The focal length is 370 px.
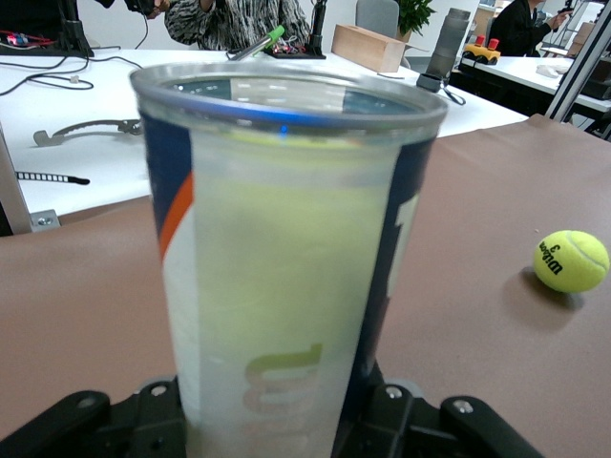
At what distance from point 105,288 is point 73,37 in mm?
781

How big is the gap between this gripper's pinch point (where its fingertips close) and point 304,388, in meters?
0.075

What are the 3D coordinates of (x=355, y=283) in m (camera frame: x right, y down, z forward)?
(0.011, 0.012, 0.084)

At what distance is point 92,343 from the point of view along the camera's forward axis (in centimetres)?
25.9

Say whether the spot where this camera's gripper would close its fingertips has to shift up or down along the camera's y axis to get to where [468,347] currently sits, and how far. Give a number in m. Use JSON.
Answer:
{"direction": "down", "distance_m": 0.037}

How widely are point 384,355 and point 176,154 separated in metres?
0.270

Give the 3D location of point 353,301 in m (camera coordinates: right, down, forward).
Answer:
(0.011, 0.016, 0.087)

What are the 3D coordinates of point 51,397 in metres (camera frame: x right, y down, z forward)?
(-0.159, 0.101, 0.226)

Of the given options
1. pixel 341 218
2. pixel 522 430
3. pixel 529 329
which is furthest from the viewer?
pixel 529 329

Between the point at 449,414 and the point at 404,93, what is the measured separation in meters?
0.093

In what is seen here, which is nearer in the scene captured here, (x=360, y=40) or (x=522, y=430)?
(x=522, y=430)

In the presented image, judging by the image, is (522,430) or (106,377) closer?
(106,377)

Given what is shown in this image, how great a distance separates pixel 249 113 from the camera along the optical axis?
63mm

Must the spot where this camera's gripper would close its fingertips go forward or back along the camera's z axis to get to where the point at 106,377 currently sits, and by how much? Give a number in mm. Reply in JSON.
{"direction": "forward", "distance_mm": 78}

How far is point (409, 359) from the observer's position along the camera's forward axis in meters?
0.299

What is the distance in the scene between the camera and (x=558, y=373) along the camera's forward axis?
1.024 feet

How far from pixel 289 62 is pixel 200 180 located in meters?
1.133

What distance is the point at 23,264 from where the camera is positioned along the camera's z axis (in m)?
0.298

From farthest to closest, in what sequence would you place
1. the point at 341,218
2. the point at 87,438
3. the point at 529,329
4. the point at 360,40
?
the point at 360,40, the point at 529,329, the point at 87,438, the point at 341,218

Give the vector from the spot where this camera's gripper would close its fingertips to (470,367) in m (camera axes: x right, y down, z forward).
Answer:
(0.143, 0.048, 0.137)

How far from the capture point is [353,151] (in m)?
0.069

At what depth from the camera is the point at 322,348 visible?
0.294 feet

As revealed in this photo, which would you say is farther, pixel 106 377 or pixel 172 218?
pixel 106 377

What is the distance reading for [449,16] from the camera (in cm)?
106.7

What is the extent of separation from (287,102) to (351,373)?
85 mm

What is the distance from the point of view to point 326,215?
73 mm

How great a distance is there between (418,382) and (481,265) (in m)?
0.192
